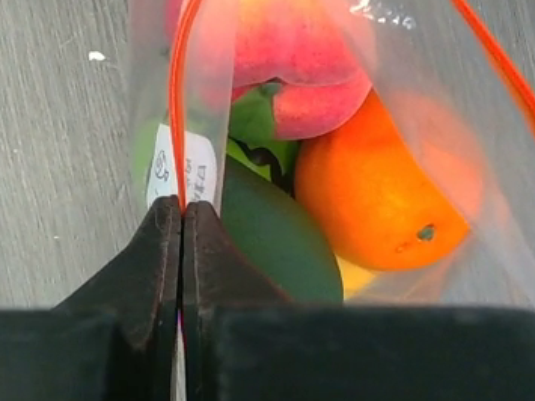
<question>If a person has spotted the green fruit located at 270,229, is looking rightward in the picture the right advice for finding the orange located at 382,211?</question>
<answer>yes</answer>
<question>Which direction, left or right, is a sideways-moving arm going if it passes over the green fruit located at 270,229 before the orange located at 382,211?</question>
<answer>right</answer>
